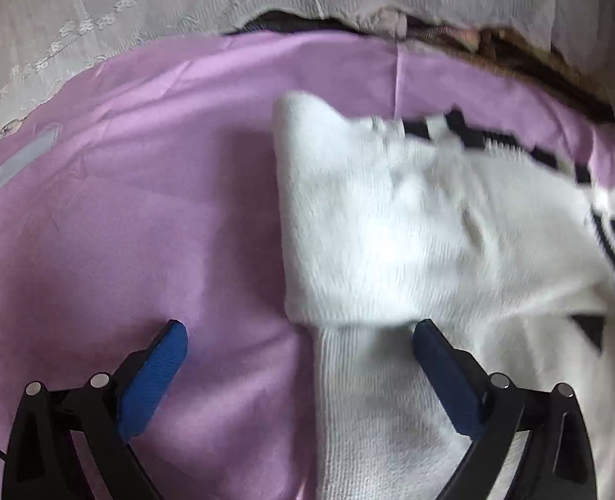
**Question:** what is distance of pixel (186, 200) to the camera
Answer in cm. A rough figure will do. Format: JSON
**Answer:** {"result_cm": 15}

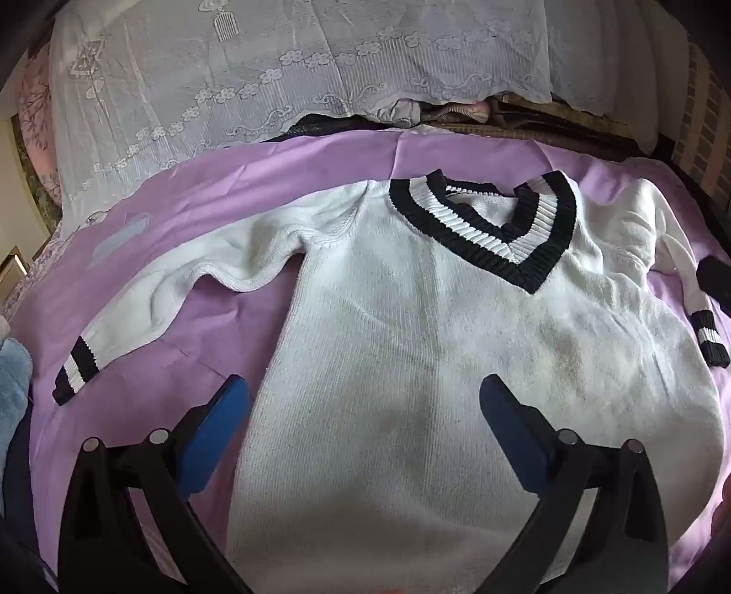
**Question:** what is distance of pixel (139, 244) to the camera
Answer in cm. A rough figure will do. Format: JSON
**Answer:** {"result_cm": 29}

